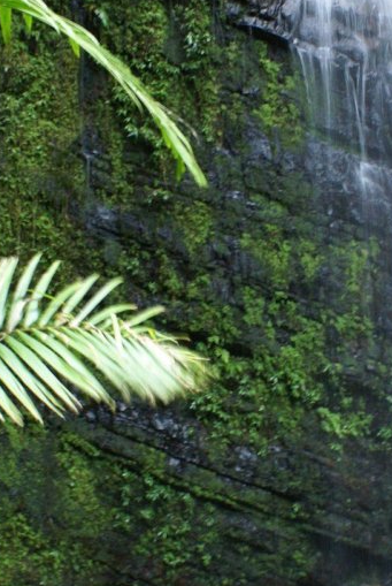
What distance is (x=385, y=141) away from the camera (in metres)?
7.00

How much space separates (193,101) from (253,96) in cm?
45

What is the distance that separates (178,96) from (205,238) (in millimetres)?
1021

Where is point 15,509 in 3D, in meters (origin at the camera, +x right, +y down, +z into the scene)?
(-1.01, 1.22, 5.55)

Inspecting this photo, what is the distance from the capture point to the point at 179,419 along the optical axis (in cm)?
606

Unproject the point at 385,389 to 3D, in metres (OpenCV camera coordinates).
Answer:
(1.33, 0.67, 6.66)

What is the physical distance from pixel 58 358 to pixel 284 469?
4.04m

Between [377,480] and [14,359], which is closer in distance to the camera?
[14,359]

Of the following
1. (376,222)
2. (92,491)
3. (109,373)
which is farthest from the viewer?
(376,222)

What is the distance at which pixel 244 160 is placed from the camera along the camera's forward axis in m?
6.58

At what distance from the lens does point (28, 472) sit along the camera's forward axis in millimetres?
5608

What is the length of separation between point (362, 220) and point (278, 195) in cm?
67

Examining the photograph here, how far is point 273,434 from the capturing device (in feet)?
20.6

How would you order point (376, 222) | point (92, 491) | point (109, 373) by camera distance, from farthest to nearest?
point (376, 222) > point (92, 491) > point (109, 373)

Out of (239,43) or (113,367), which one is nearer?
(113,367)

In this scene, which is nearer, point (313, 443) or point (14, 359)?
point (14, 359)

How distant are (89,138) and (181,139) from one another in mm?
3583

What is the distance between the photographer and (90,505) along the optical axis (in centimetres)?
575

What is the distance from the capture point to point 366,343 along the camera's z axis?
6653mm

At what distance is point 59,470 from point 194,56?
2.90m

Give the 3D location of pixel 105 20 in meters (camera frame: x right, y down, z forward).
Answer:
(-0.59, -1.79, 6.34)

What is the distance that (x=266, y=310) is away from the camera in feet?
21.1

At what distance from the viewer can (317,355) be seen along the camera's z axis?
256 inches
